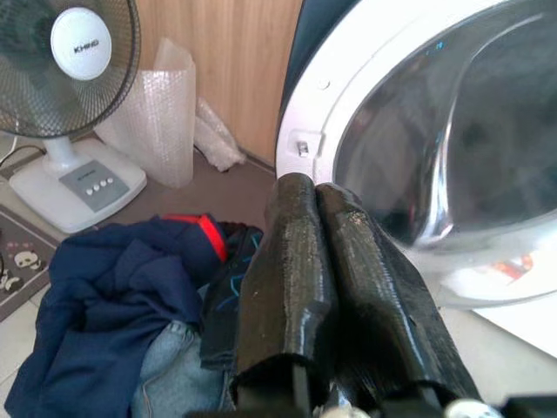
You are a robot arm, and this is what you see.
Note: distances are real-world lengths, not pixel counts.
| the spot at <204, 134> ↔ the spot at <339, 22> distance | 70.4 centimetres |
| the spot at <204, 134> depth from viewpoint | 93.3 centimetres |
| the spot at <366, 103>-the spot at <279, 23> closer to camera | the spot at <366, 103> |
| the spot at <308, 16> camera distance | 29.0 centimetres |
